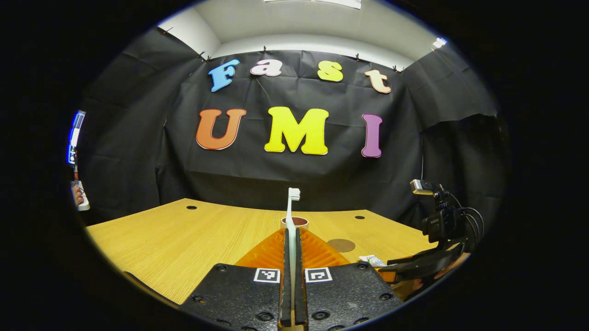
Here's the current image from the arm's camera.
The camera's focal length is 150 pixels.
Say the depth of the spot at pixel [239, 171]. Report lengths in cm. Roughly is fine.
The depth is 71 cm.
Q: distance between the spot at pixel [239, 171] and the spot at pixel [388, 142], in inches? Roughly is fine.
It comes to 35 in.
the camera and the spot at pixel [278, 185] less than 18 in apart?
No.
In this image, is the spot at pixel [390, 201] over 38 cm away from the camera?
Yes.
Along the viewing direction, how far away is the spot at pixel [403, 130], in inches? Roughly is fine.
The depth is 28 in.
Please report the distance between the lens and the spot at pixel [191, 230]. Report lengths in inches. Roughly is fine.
I'd say 14 in.
